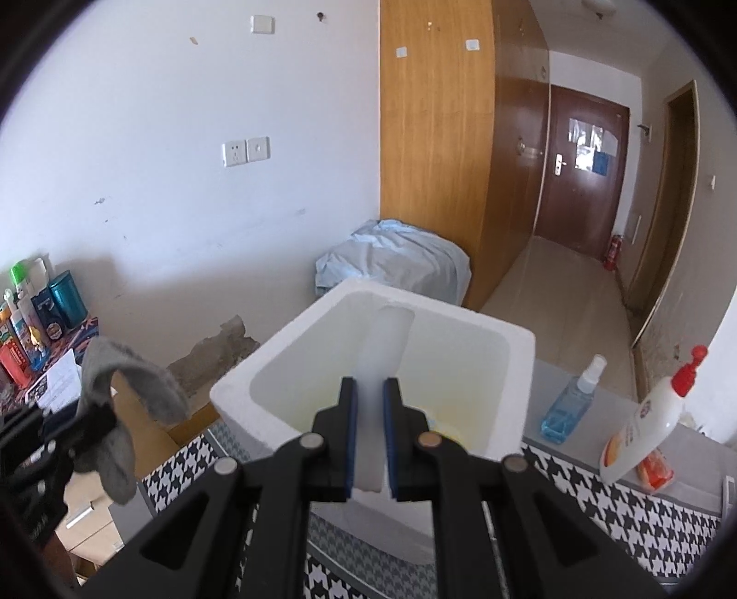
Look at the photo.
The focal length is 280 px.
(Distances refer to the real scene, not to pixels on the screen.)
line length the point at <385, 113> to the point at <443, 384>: 141 centimeters
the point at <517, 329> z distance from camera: 21 centimeters
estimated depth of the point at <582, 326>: 164 centimeters
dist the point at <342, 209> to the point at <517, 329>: 122 centimeters
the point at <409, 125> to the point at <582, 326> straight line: 178 centimeters
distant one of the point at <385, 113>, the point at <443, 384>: The point at <385, 113>
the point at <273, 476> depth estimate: 6 centimeters
